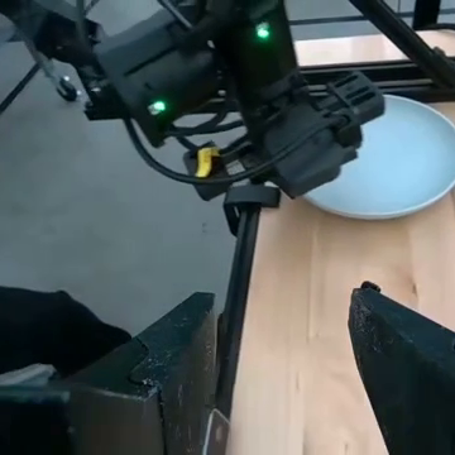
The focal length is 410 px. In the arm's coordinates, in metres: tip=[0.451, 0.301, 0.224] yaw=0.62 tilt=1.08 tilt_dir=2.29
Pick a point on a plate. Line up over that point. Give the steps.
Plate: pixel (406, 171)
Spot straight below the gripper: below the image
Gap right in the image ≈ 0.121 m
Gap up in the image ≈ 0.280 m
Image right, in the arm's axes = (cos(yaw), sin(yaw)) = (cos(0.62), sin(0.62)) = (0.814, 0.581)
Image up, in the arm's axes = (-sin(yaw), cos(yaw)) = (-0.581, 0.814)
Move = gap right × image right + gap up × image up = 0.121 × (0.814, 0.581) + 0.280 × (-0.581, 0.814) = (-0.064, 0.298) m
New position = tip + move = (0.451, 0.301) + (-0.064, 0.298) = (0.387, 0.599) m
Distance to move = √((-0.064)² + 0.298²) = 0.305 m
Lined up before the move (within 0.02 m)? 0.305 ≥ 0.02, so no
